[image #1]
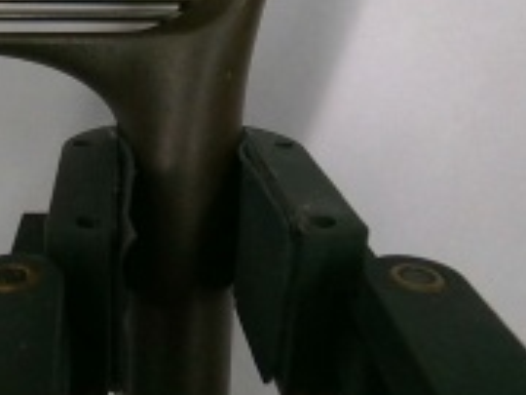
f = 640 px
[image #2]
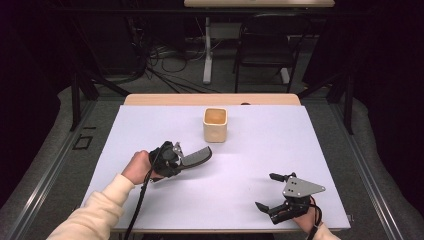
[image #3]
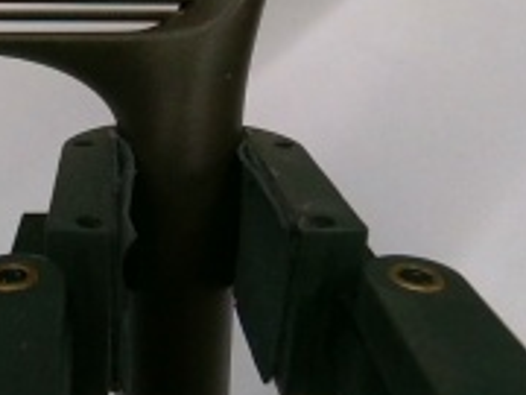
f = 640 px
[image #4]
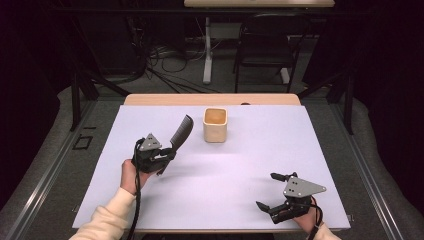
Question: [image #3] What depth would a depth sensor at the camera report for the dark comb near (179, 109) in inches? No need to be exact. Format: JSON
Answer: {"result_in": 4}

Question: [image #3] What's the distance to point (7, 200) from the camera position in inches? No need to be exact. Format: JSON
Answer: {"result_in": 7}

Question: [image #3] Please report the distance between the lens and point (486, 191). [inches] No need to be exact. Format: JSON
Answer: {"result_in": 8}

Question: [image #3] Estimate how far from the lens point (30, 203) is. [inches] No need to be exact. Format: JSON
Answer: {"result_in": 7}

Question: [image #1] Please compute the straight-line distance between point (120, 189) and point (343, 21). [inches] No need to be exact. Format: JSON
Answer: {"result_in": 3}

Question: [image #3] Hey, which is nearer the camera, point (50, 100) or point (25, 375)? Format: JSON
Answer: {"result": "point (25, 375)"}

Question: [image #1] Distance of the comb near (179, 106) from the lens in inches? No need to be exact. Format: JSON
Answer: {"result_in": 4}

